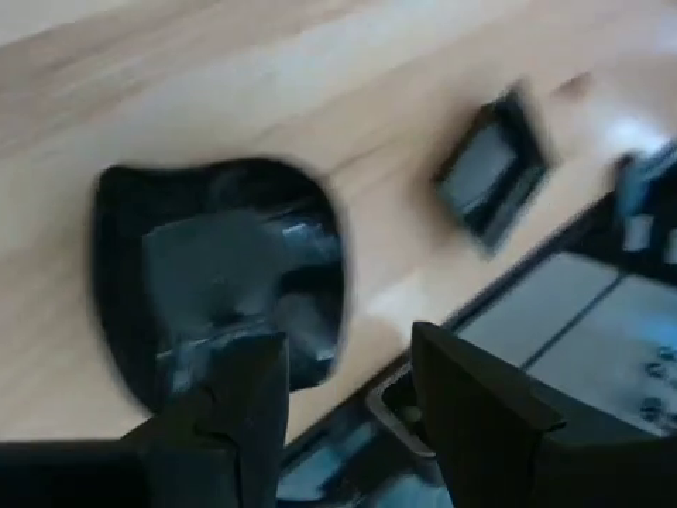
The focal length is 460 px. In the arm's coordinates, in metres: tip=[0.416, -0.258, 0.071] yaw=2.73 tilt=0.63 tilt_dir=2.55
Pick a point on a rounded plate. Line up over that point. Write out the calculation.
Rounded plate: at (224, 282)
Where the gripper would land: (260, 275)
Offset right in the image ≈ -0.012 m
Offset up in the image ≈ 0.000 m
Image right, in the arm's axes = (cos(yaw), sin(yaw)) = (cos(2.73), sin(2.73)) = (-0.916, 0.400)
Image up, in the arm's axes = (-sin(yaw), cos(yaw)) = (-0.400, -0.916)
Move = offset right × image right + offset up × image up = -0.012 × (-0.916, 0.400) + 0.000 × (-0.400, -0.916) = (0.011, -0.005) m
Goal = tip + move = (0.416, -0.258) + (0.011, -0.005) = (0.427, -0.263) m
Distance to move = √(0.011² + (-0.005)²) = 0.012 m
Lined up already (within 0.02 m)? 0.012 < 0.02, so yes
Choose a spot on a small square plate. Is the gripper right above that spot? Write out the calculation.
Small square plate: at (491, 168)
Where the gripper would land: (260, 275)
Offset right in the image ≈ 0.130 m
Offset up in the image ≈ 0.009 m
Image right, in the arm's axes = (cos(yaw), sin(yaw)) = (cos(2.73), sin(2.73)) = (-0.916, 0.400)
Image up, in the arm's axes = (-sin(yaw), cos(yaw)) = (-0.400, -0.916)
Move = offset right × image right + offset up × image up = 0.130 × (-0.916, 0.400) + 0.009 × (-0.400, -0.916) = (-0.123, 0.044) m
Goal = tip + move = (0.416, -0.258) + (-0.123, 0.044) = (0.293, -0.214) m
Distance to move = √((-0.123)² + 0.044²) = 0.131 m
Lined up (within 0.02 m)? 0.131 ≥ 0.02, so no
